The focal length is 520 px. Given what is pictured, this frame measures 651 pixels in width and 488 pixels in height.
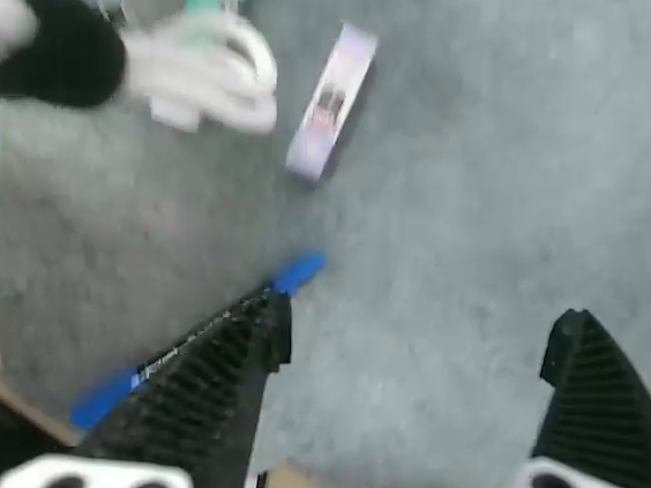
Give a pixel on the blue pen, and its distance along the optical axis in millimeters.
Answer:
(297,275), 237 millimeters

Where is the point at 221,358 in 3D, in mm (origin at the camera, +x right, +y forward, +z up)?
(-21, 107, -23)

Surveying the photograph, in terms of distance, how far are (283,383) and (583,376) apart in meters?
0.169

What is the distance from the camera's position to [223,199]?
232mm

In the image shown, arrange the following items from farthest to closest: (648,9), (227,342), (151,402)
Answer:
(648,9) > (227,342) > (151,402)

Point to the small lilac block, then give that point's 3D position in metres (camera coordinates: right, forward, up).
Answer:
[331, 102], at (0.003, 0.210, 0.057)

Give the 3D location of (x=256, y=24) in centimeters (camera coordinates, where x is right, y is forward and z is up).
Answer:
(-2.9, 21.9, 9.2)

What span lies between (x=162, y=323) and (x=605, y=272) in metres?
0.204

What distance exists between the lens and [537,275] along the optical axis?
23.9 cm

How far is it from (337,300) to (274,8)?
12.9 centimetres

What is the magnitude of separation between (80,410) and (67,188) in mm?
105

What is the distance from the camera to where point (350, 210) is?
0.234 m

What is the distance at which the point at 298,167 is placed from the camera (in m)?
0.215

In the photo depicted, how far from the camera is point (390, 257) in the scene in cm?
23.8

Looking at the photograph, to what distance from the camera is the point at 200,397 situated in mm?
95

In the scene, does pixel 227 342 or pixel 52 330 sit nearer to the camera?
pixel 227 342

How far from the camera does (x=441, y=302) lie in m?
0.242

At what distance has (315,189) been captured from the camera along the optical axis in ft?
0.761

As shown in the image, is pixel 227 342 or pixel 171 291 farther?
pixel 171 291
